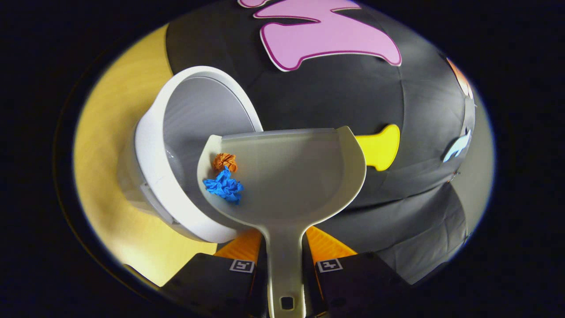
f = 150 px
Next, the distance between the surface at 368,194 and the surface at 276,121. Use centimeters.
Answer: 45.9 cm
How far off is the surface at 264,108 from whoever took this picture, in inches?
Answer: 11.6 in
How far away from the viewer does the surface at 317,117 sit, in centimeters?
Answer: 29.5 cm
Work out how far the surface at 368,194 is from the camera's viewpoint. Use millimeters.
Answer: 471 mm
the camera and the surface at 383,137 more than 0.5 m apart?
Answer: no
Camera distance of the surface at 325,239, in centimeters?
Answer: 9.6 cm
